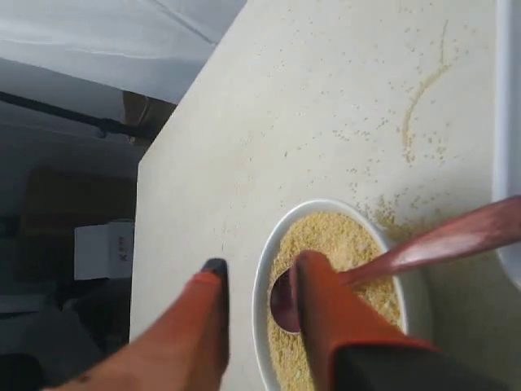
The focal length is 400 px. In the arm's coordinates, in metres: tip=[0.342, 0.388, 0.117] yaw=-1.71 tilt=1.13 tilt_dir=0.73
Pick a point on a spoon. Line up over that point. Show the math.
Spoon: pixel (489, 227)
Going straight down, the gripper lands at: (499, 296)
Gap right in the picture ≈ 0.032 m, ignoring height (the point only appears left of the landing spot because of the viewpoint)
Gap up in the picture ≈ 0.023 m
Picture right, in the arm's axes = (cos(yaw), sin(yaw)) = (cos(-1.71), sin(-1.71)) = (-0.139, -0.990)
Picture up, in the arm's axes = (-sin(yaw), cos(yaw)) = (0.990, -0.139)
Move = gap right × picture right + gap up × picture up = 0.032 × (-0.139, -0.990) + 0.023 × (0.990, -0.139) = (0.018, -0.035) m
Goal = tip + move = (0.342, 0.388) + (0.018, -0.035) = (0.360, 0.353) m
Distance to move = √(0.018² + (-0.035)²) = 0.039 m
Lined up before the move (within 0.02 m)? 0.039 ≥ 0.02, so no
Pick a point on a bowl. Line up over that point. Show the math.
Bowl: pixel (413, 297)
Going straight down, the gripper lands at: (499, 296)
Gap right in the picture ≈ -0.018 m
Gap up in the picture ≈ -0.002 m
Picture right, in the arm's axes = (cos(yaw), sin(yaw)) = (cos(-1.71), sin(-1.71)) = (-0.139, -0.990)
Picture up, in the arm's axes = (-sin(yaw), cos(yaw)) = (0.990, -0.139)
Move = gap right × picture right + gap up × picture up = -0.018 × (-0.139, -0.990) + (-0.002) × (0.990, -0.139) = (0.001, 0.018) m
Goal = tip + move = (0.342, 0.388) + (0.001, 0.018) = (0.343, 0.406) m
Distance to move = √(0.001² + 0.018²) = 0.018 m
Lined up before the move (within 0.02 m)? 0.018 < 0.02, so yes
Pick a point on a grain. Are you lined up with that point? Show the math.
Grain: pixel (328, 232)
Going straight down, the gripper lands at: (499, 296)
Gap right in the picture ≈ -0.069 m
Gap up in the picture ≈ 0.034 m
Picture right, in the arm's axes = (cos(yaw), sin(yaw)) = (cos(-1.71), sin(-1.71)) = (-0.139, -0.990)
Picture up, in the arm's axes = (-sin(yaw), cos(yaw)) = (0.990, -0.139)
Move = gap right × picture right + gap up × picture up = -0.069 × (-0.139, -0.990) + 0.034 × (0.990, -0.139) = (0.043, 0.064) m
Goal = tip + move = (0.342, 0.388) + (0.043, 0.064) = (0.385, 0.452) m
Distance to move = √(0.043² + 0.064²) = 0.077 m
Lined up (within 0.02 m)? 0.077 ≥ 0.02, so no
